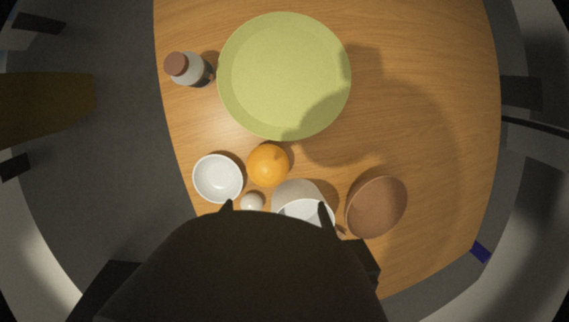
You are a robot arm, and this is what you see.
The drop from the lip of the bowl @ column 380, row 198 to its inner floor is 6 centimeters.
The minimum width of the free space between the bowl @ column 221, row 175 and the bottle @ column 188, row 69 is 11 centimeters.
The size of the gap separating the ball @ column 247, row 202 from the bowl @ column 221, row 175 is 1 centimeter.
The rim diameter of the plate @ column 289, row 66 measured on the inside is 21 centimeters.
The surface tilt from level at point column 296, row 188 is 89 deg.
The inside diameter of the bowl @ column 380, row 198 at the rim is 13 centimeters.
